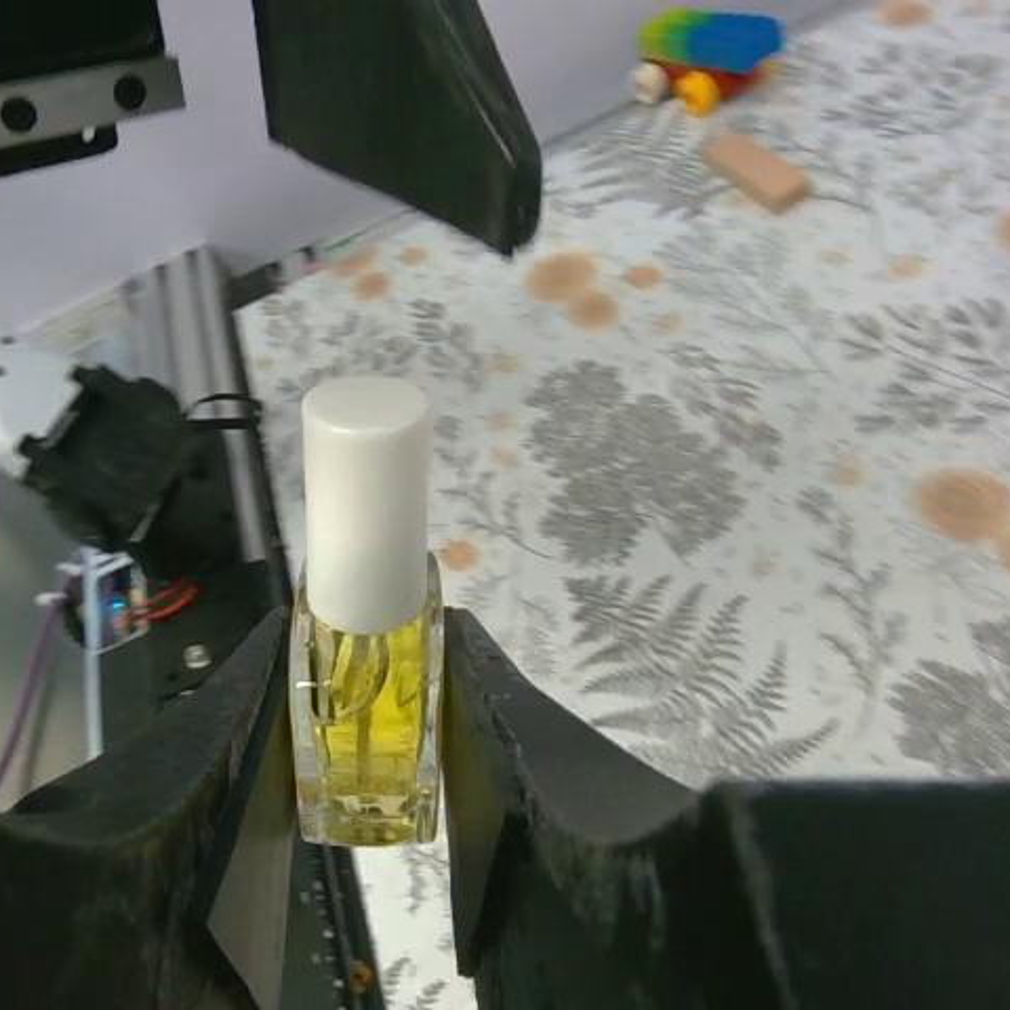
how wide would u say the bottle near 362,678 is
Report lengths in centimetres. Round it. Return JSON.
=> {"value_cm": 2}
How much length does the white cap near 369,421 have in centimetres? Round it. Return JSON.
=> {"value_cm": 3}
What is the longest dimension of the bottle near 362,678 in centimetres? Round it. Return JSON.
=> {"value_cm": 6}
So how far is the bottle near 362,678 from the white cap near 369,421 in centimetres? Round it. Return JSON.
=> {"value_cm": 3}
